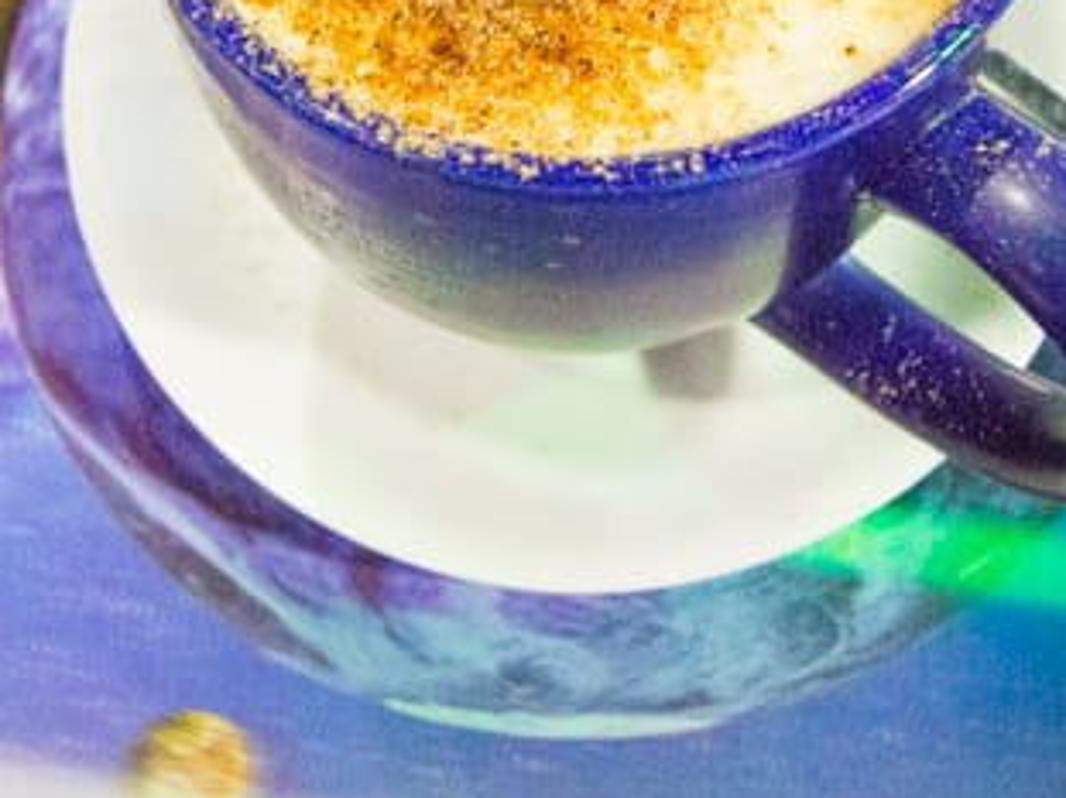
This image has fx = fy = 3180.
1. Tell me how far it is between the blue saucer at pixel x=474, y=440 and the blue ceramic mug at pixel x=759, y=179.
7 cm
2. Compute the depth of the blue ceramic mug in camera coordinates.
32 cm
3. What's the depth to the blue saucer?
37 cm
